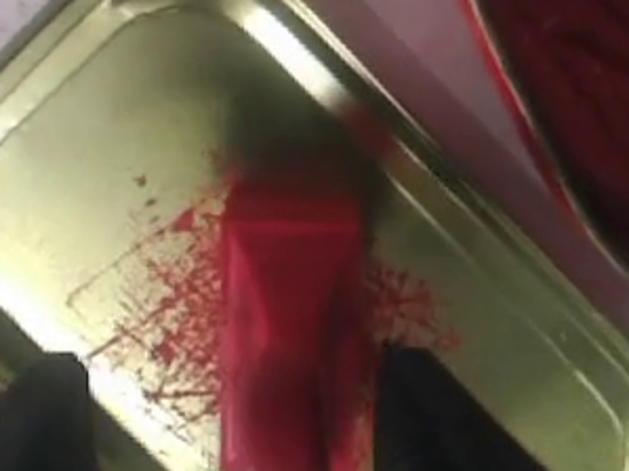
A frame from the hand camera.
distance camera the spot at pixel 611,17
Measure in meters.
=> 0.157 m
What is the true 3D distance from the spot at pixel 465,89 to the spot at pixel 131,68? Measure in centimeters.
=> 5.4 cm
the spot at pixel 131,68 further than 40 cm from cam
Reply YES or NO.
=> NO
